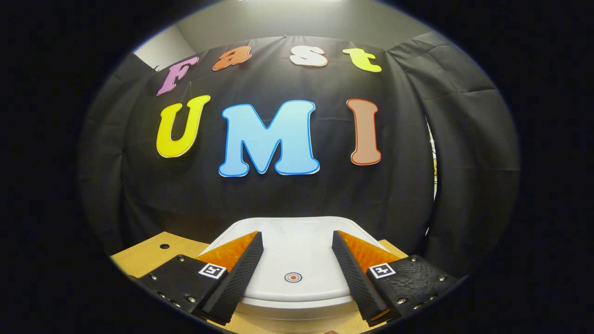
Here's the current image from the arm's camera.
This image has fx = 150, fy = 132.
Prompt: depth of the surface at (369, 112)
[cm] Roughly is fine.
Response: The surface at (369, 112) sits about 51 centimeters away.

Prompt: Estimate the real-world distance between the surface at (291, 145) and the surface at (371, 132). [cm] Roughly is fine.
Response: Approximately 32 centimeters.

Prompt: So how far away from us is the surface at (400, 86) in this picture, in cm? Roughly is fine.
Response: Its depth is about 51 centimeters.

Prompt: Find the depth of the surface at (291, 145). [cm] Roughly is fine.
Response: Close to 46 centimeters.

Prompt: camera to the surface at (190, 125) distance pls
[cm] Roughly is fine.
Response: Depth: 44 centimeters.

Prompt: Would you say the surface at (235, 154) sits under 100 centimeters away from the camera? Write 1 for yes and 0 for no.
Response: 1

